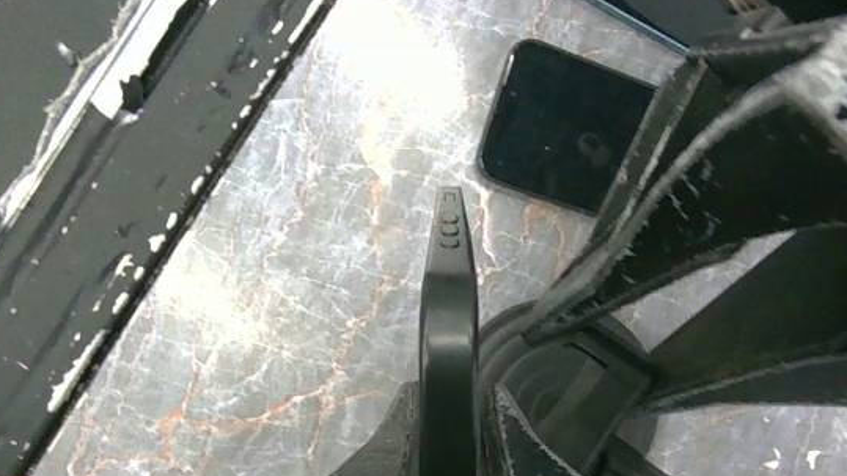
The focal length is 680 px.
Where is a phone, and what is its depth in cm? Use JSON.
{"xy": [569, 106], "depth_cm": 33.5}
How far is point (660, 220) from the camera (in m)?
0.12
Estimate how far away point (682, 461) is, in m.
0.38
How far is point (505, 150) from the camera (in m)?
0.33
